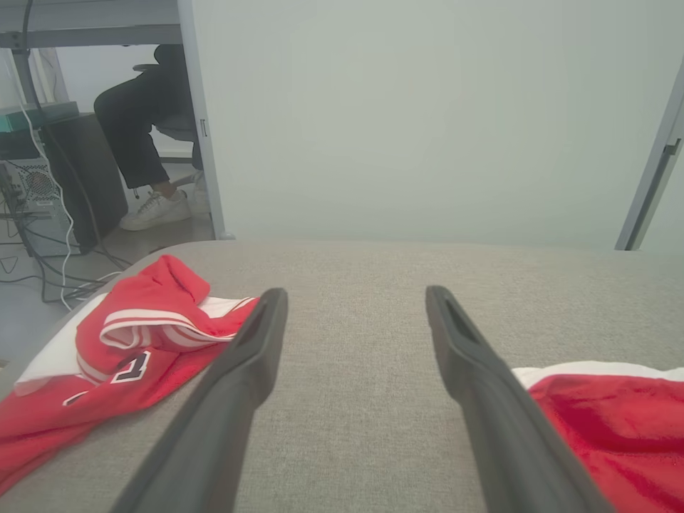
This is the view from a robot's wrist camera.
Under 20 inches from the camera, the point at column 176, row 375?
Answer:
Yep.
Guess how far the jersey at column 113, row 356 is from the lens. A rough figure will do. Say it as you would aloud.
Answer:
Ten inches.
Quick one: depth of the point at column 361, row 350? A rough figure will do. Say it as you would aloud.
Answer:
Twelve inches.
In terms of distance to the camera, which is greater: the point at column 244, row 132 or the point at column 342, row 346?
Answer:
The point at column 244, row 132.
